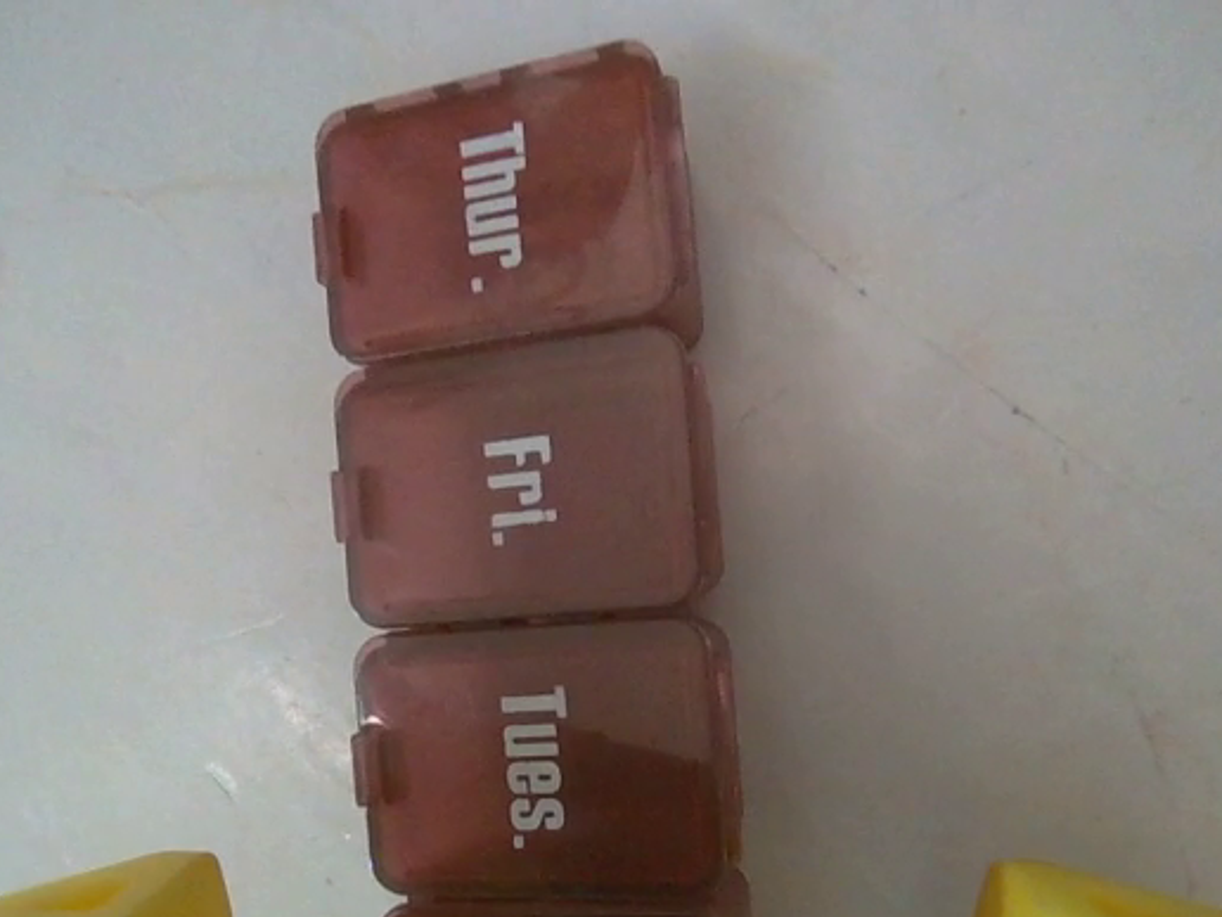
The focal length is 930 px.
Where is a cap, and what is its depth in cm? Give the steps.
Location: (510, 202)
Opposite edges: (315, 226), (688, 189)
Size in pixels = sqrt((688 - 315)**2 + (226 - 189)**2) = 375 px
Physical size ~ 4.2 cm
Distance from the camera = focal length * physical size / size in pixels = 930 * 4.2 / 375 = 10.4 cm
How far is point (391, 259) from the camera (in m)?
0.102
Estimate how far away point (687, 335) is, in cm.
10.5
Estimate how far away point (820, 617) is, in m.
0.109
